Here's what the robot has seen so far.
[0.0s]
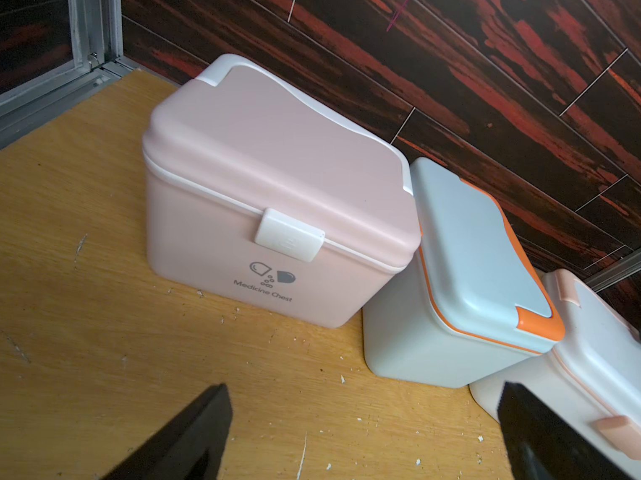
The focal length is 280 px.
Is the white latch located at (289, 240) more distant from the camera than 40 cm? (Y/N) N.
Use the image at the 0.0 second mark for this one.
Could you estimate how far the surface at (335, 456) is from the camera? 25.4 cm.
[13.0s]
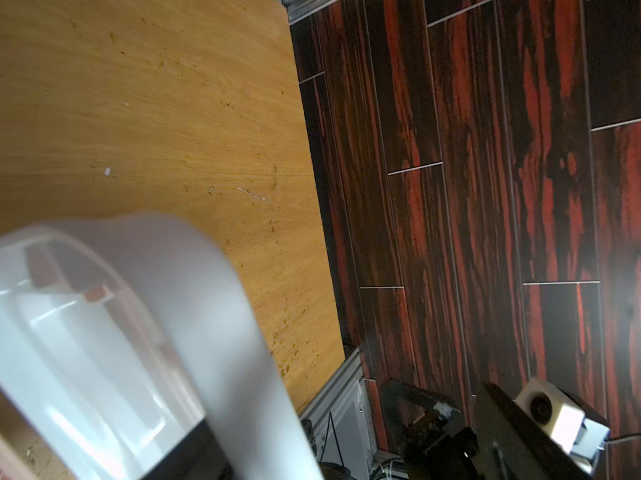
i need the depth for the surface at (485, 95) 44.6 cm.
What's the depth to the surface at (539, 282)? 44.6 cm.
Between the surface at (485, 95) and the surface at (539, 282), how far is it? 31.7 cm.
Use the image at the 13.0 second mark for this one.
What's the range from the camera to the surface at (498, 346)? 50.2 cm.
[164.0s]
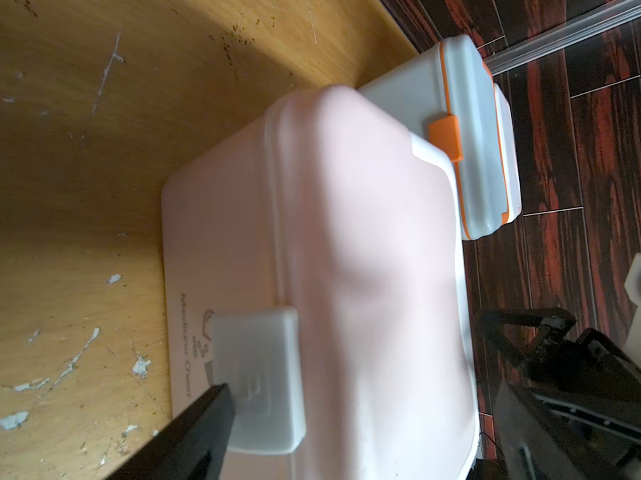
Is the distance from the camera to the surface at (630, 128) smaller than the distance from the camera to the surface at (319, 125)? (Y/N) N.
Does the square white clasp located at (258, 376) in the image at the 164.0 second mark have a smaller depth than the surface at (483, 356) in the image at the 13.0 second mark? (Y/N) Y.
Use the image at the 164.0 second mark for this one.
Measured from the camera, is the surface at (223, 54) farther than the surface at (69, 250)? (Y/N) Y.
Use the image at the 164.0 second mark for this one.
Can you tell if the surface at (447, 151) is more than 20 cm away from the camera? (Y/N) Y.
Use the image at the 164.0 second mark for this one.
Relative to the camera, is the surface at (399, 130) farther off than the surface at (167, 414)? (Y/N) N.
